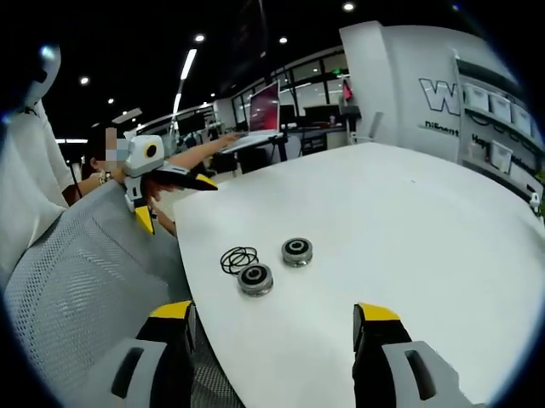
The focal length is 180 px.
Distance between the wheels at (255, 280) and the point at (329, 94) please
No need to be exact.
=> about 3.23 m
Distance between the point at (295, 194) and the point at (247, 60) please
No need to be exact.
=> about 3.79 m
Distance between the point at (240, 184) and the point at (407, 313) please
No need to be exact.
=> about 0.51 m
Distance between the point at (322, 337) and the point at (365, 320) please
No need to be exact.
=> about 0.06 m
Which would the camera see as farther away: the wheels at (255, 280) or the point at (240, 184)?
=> the point at (240, 184)
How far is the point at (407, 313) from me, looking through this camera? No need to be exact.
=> about 0.13 m
